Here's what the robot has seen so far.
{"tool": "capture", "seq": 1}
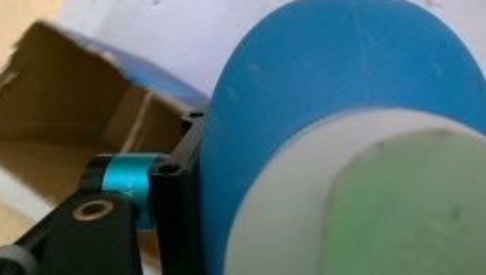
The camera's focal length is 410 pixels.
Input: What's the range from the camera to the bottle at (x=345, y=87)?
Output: 7.3 centimeters
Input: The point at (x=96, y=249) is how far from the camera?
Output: 6.8 centimeters
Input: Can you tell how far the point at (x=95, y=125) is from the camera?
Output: 44.1 centimeters
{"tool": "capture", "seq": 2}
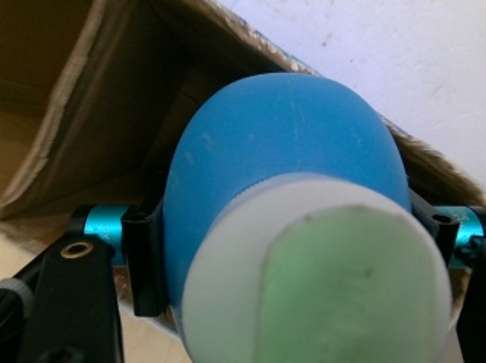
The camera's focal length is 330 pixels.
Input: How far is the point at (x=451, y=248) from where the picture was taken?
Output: 8.2 centimeters
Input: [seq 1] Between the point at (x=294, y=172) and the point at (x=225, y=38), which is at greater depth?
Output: the point at (x=225, y=38)
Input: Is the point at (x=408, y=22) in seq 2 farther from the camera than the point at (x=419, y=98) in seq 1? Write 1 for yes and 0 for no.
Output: 1
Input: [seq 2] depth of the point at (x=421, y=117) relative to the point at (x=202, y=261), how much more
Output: 19.9 centimeters
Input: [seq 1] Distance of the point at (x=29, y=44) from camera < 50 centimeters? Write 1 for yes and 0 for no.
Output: 1
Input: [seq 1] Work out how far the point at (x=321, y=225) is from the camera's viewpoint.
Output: 5.6 centimeters
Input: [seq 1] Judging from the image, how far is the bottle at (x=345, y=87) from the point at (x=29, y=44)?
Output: 28.8 centimeters
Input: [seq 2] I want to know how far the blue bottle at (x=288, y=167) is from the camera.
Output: 7.3 centimeters
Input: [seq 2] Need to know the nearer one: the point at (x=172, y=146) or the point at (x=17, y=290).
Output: the point at (x=17, y=290)
